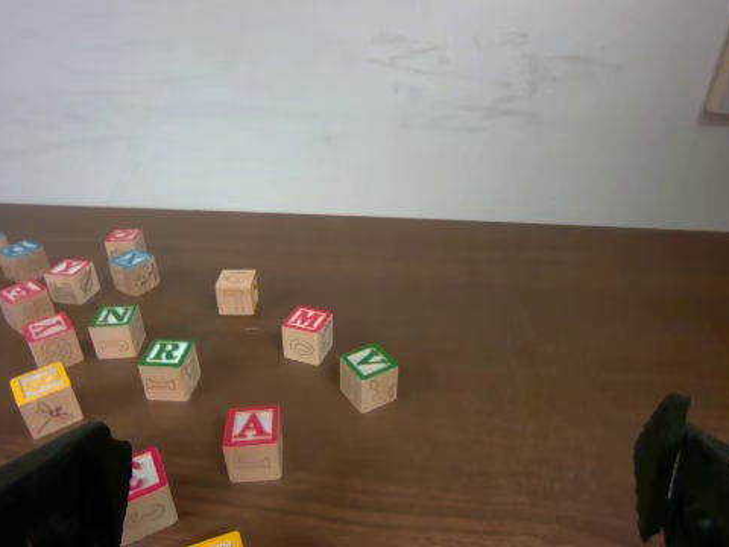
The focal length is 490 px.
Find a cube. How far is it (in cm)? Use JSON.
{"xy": [43, 389], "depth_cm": 30.8}
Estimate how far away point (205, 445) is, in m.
0.310
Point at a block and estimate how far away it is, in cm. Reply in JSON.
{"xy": [251, 435], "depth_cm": 27.7}
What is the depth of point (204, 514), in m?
0.268
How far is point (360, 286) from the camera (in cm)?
48.1
